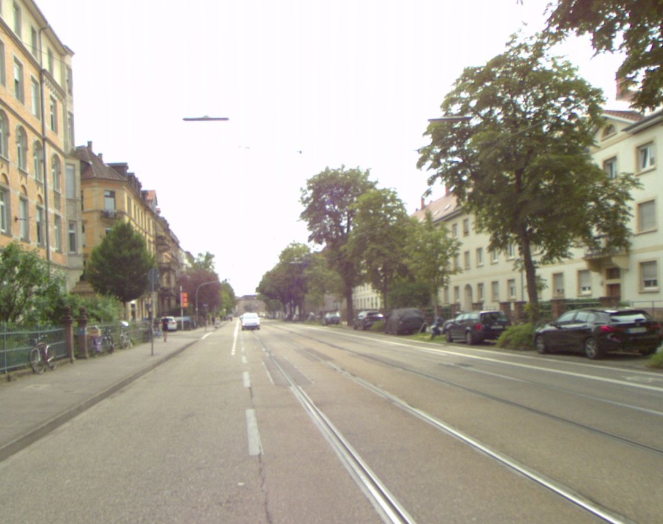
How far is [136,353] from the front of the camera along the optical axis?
22645 millimetres

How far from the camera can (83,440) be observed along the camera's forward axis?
753 cm

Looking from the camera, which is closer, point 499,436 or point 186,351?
point 499,436

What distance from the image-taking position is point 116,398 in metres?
11.8

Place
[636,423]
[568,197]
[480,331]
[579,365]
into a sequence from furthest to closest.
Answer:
1. [480,331]
2. [568,197]
3. [579,365]
4. [636,423]

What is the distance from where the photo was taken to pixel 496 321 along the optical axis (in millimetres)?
23711

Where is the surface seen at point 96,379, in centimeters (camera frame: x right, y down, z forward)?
(-621, 308, 1388)

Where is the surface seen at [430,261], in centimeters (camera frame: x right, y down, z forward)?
(531, 11, 3179)

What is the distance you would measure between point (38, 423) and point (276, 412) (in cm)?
381

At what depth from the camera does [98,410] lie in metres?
10.1

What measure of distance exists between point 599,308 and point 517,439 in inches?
930

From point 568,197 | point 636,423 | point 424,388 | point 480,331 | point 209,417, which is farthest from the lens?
point 480,331

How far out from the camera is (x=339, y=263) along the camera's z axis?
5360cm

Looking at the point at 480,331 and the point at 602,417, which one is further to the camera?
the point at 480,331

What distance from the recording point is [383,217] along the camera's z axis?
4125 cm

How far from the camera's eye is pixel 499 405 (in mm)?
9203

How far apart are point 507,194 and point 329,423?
16.3 m

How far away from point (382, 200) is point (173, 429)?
34537 mm

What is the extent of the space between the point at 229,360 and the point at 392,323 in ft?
59.1

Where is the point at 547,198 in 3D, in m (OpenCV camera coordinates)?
(7.02, -1.97, 19.56)

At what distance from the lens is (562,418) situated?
8.11 m

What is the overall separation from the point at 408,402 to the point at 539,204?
12136 millimetres

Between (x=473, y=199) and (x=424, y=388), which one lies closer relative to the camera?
(x=424, y=388)
